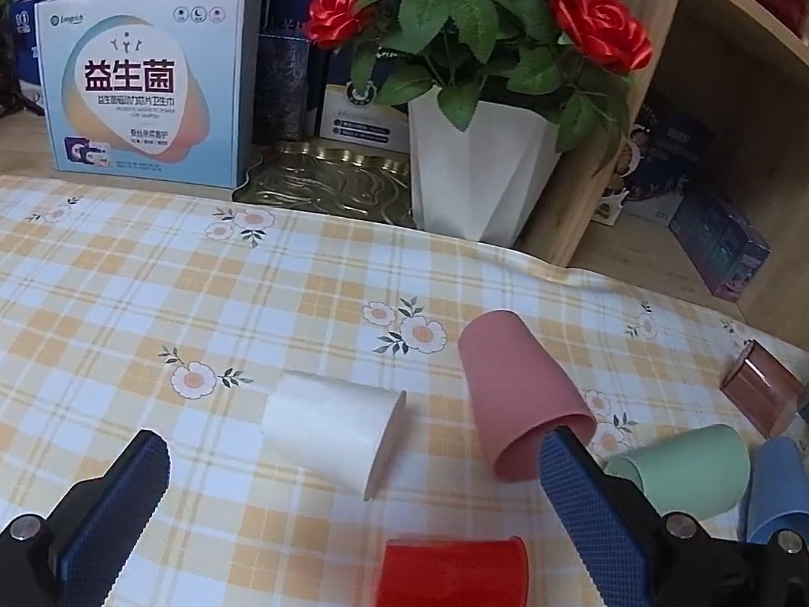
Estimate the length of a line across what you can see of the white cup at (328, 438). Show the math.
Real span: about 5.3 cm
Edge pixels: (321, 476), (340, 380)
Span in the image = sqrt((340 - 321)^2 + (476 - 380)^2) = 98 px
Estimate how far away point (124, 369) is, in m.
0.29
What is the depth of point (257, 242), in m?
0.41
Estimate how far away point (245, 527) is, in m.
0.23
